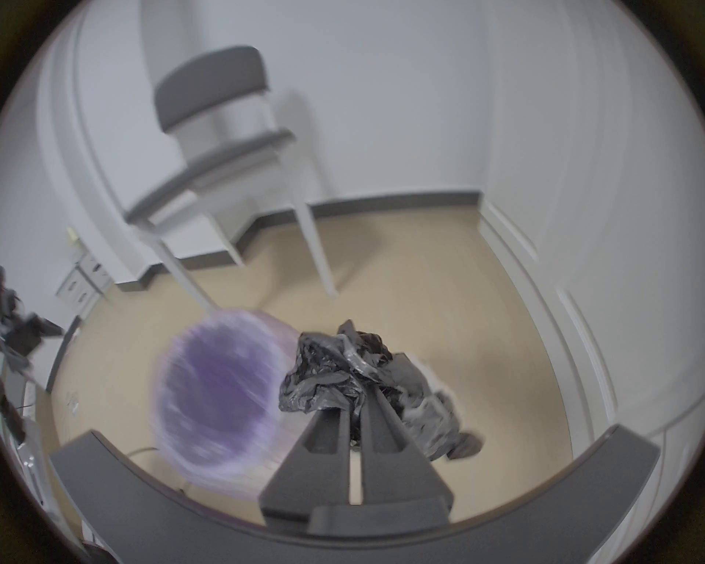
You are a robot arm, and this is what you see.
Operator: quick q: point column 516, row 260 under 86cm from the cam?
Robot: Yes
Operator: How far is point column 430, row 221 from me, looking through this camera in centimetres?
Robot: Approx. 77.7cm
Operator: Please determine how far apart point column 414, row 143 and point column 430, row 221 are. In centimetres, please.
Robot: Approx. 33.6cm
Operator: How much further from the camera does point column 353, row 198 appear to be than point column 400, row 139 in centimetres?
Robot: Approx. 20.1cm
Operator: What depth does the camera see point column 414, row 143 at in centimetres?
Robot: Approx. 64.5cm
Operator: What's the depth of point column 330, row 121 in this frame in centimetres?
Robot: Approx. 60.4cm
